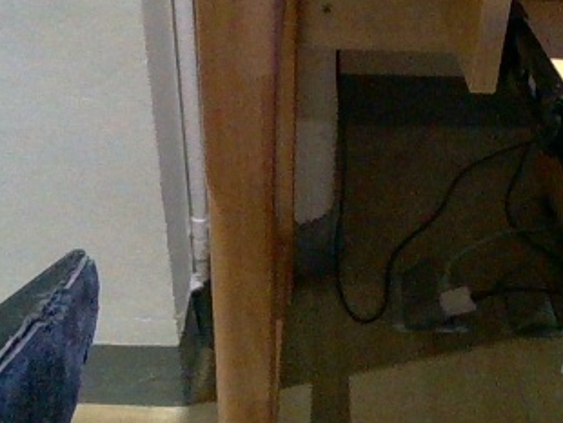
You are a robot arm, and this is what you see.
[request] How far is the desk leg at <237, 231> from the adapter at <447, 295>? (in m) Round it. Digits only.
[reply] 0.76
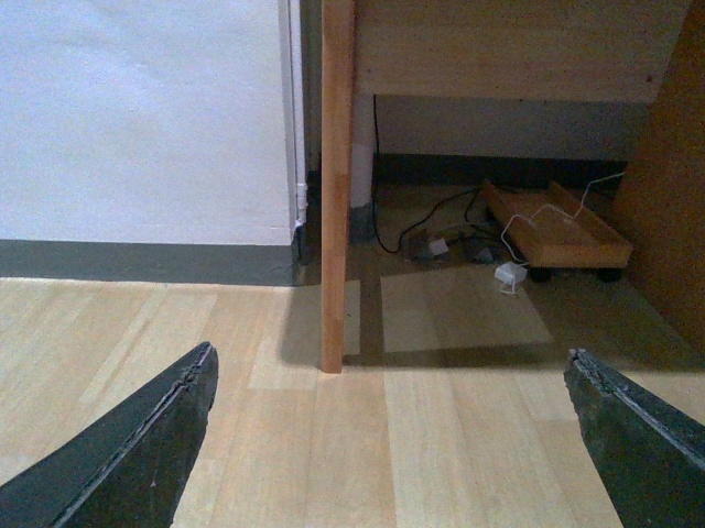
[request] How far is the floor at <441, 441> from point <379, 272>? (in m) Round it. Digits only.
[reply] 0.51
